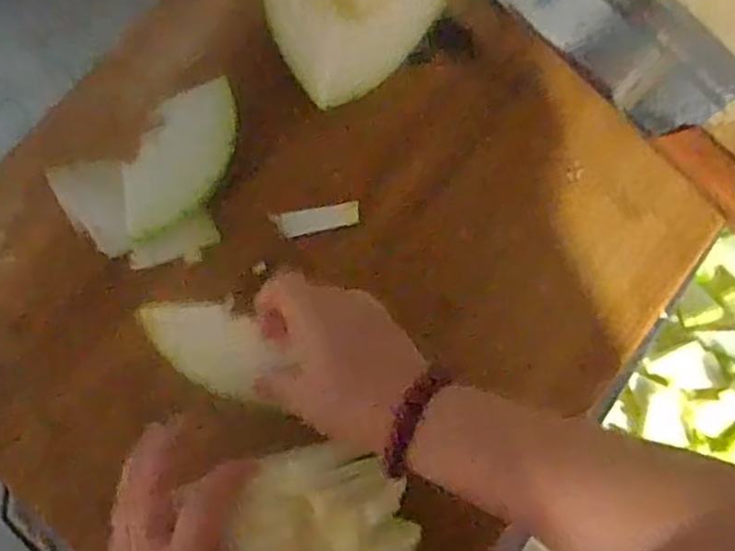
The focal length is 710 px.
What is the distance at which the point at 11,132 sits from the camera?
525 mm

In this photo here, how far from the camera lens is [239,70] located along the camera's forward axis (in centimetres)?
51.9

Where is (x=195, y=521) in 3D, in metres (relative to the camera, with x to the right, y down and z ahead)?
(-0.094, 0.133, 0.387)

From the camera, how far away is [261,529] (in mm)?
395

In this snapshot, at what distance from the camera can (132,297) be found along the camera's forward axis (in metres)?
0.484

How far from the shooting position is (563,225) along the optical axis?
518 millimetres

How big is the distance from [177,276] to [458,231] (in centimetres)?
20.0

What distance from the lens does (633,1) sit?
557 mm

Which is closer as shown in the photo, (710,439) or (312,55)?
(312,55)

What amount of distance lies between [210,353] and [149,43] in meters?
0.239

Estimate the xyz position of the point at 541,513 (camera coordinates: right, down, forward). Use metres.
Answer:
(0.082, 0.113, 0.358)

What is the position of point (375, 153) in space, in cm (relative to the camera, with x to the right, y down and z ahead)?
(0.5, -8.8, 51.2)

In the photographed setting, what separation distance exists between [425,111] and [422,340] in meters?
0.166

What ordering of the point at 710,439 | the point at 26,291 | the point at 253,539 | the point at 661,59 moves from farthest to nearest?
1. the point at 710,439
2. the point at 661,59
3. the point at 26,291
4. the point at 253,539

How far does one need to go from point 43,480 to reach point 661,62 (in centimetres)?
53.2

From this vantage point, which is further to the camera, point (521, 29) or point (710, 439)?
point (710, 439)

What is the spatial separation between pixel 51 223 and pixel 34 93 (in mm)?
118

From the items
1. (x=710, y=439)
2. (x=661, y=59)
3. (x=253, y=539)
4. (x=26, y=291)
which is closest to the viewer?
(x=253, y=539)

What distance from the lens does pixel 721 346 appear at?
780mm

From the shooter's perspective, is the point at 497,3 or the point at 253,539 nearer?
the point at 253,539

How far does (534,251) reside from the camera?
514 millimetres

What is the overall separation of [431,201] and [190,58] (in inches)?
8.23

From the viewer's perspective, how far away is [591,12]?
0.558m
